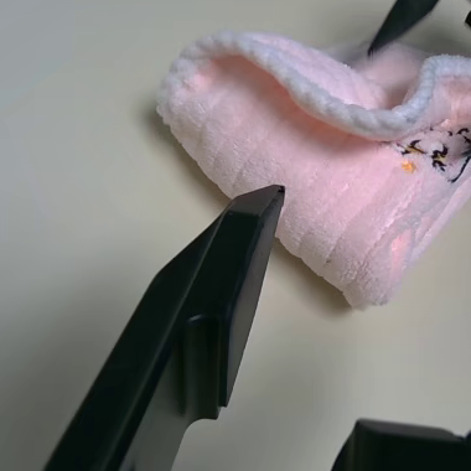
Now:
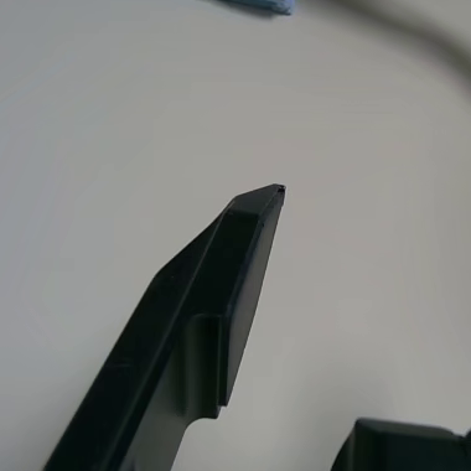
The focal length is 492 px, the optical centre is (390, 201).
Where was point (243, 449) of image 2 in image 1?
hidden
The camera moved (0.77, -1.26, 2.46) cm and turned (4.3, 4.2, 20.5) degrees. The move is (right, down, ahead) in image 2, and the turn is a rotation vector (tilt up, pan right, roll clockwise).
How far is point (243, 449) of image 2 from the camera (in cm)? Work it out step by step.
Match in image 1: hidden, so can't triangulate
Depth ≈ 18.0 cm
